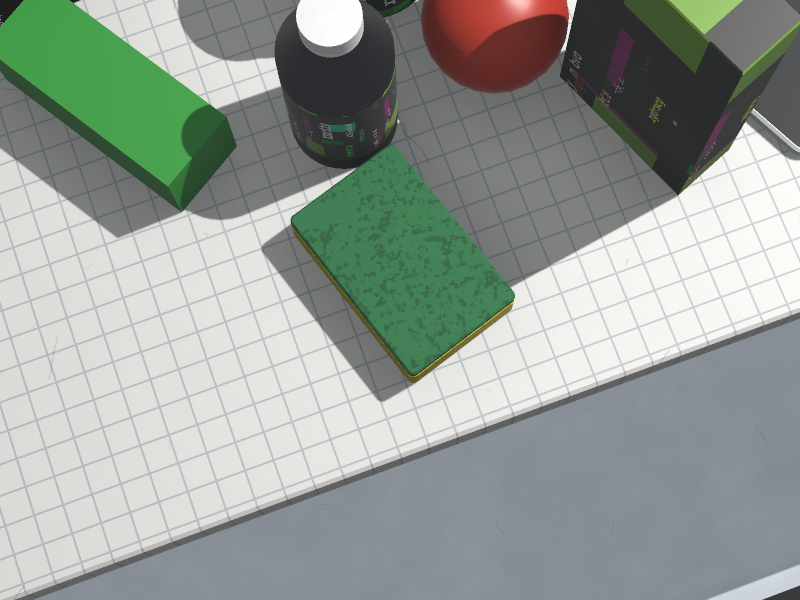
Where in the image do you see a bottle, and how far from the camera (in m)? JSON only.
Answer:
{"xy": [338, 80], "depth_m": 0.731}

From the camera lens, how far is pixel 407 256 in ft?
2.61

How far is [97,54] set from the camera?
2.628 feet

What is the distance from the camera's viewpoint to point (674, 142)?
777mm

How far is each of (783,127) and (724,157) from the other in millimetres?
34

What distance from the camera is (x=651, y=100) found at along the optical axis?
76.2 cm

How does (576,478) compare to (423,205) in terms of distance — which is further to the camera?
(576,478)

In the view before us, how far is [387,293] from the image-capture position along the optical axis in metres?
0.79

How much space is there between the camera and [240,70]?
84.7cm

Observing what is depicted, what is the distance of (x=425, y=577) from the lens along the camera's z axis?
169.9 centimetres

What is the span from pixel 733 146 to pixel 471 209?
5.62 inches

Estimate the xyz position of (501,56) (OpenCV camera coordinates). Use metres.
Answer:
(0.051, -0.121, 0.785)

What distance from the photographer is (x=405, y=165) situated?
2.642 ft

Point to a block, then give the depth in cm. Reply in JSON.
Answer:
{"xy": [115, 98], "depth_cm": 79.5}

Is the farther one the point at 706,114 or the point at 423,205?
the point at 423,205

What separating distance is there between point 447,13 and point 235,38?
0.13 metres

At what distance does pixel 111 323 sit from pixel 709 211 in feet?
1.04

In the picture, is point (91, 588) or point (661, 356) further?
point (91, 588)

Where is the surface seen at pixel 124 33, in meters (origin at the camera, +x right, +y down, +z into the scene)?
(-0.149, -0.144, 0.853)
